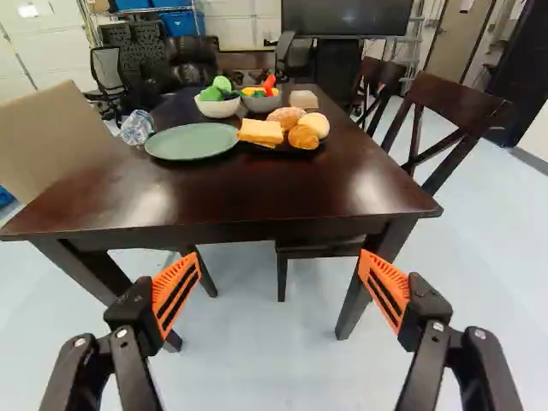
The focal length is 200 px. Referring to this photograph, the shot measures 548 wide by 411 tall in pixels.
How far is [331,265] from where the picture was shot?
1104 millimetres

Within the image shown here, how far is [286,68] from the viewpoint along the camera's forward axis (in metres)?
3.13

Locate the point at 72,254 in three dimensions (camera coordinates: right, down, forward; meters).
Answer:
(-0.407, 0.078, 0.387)

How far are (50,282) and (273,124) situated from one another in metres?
1.35

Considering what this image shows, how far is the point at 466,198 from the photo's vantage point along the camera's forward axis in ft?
5.19

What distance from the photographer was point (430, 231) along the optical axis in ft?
4.28

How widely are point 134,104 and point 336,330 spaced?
12.372ft

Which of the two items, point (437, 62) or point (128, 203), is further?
point (437, 62)

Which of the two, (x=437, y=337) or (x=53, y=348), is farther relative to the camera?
(x=53, y=348)

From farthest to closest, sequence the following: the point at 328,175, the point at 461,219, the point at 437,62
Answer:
the point at 437,62 → the point at 461,219 → the point at 328,175

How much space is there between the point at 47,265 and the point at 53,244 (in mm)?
1120

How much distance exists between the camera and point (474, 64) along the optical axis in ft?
13.10

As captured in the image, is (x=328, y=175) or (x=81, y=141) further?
(x=81, y=141)

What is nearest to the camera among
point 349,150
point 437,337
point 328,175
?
point 437,337

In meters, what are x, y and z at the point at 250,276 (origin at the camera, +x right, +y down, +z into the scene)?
(-0.163, 0.317, 1.053)

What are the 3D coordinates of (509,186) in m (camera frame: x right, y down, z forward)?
(1.972, -0.246, 1.711)

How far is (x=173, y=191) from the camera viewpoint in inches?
16.04

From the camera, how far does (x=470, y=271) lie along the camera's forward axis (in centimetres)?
108.3

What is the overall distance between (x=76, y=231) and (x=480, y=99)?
83.5 centimetres

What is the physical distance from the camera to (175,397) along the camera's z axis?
2.250 ft

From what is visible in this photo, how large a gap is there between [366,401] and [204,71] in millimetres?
3428

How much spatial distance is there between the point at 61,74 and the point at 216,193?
17.241 ft

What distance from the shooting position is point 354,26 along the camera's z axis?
2492mm
